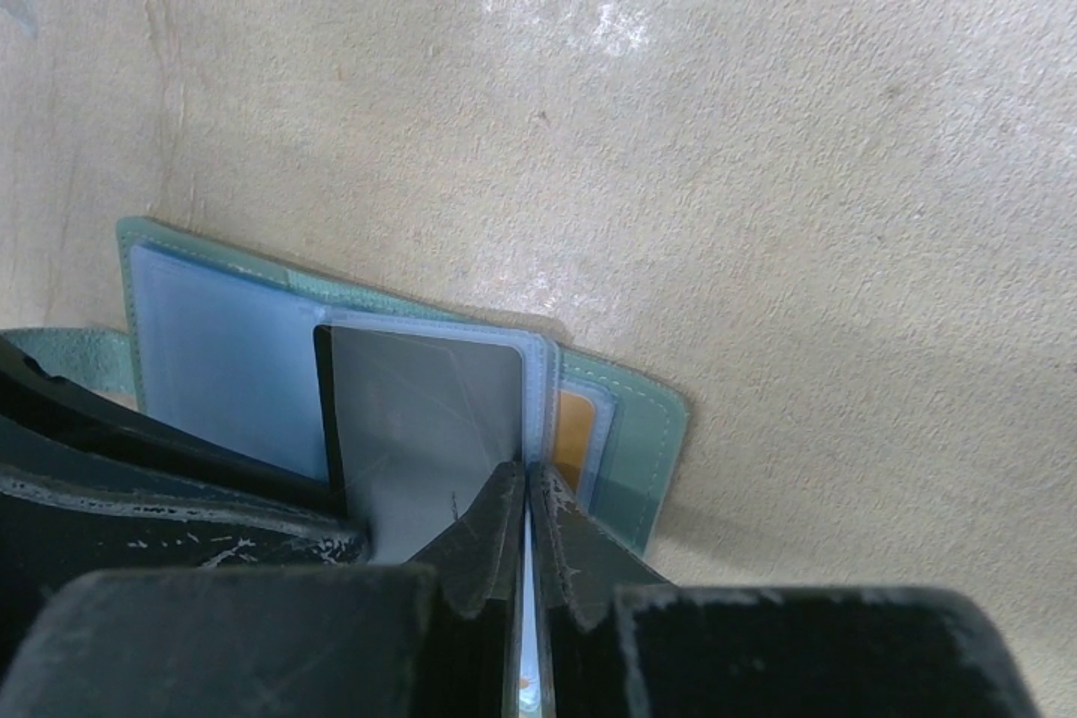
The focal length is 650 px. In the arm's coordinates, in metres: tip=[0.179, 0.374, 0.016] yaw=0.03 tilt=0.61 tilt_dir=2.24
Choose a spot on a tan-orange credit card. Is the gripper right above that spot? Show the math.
Tan-orange credit card: at (576, 412)
Spot straight below the gripper: (544, 466)
Gap right in the image ≈ 0.009 m
Gap up in the image ≈ 0.017 m
Image right, in the arm's axes = (cos(yaw), sin(yaw)) = (cos(0.03), sin(0.03)) = (1.000, 0.030)
Image up, in the arm's axes = (-sin(yaw), cos(yaw)) = (-0.030, 1.000)
Move = gap right × image right + gap up × image up = 0.009 × (1.000, 0.030) + 0.017 × (-0.030, 1.000) = (0.008, 0.017) m
New position = tip + move = (0.179, 0.374) + (0.008, 0.017) = (0.187, 0.391) m
Distance to move = √(0.008² + 0.017²) = 0.019 m
Lined up (within 0.02 m)? 0.019 < 0.02, so yes
